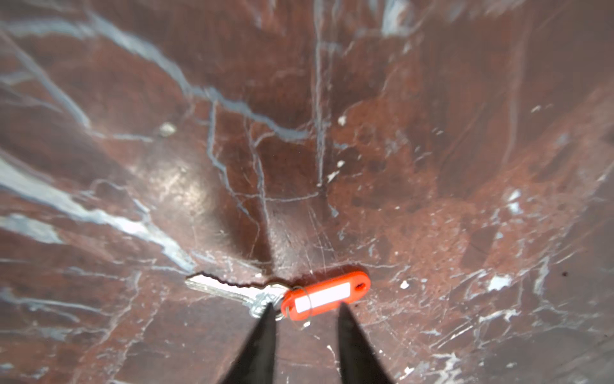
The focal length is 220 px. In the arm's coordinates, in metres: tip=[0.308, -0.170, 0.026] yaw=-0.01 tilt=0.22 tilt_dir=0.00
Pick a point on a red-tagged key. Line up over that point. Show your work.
Red-tagged key: pixel (327, 295)
Spot straight below the gripper: (297, 284)
Offset right in the image ≈ 0.016 m
Offset up in the image ≈ -0.010 m
Image right, in the arm's axes = (cos(yaw), sin(yaw)) = (cos(-0.01), sin(-0.01)) = (1.000, -0.010)
Image up, in the arm's axes = (-sin(yaw), cos(yaw)) = (0.010, 1.000)
Move = offset right × image right + offset up × image up = 0.016 × (1.000, -0.010) + (-0.010) × (0.010, 1.000) = (0.016, -0.010) m
Goal = tip + move = (0.308, -0.170) + (0.016, -0.010) = (0.324, -0.180) m
Distance to move = √(0.016² + (-0.010)²) = 0.019 m
Already lined up (within 0.02 m)? 0.019 < 0.02, so yes
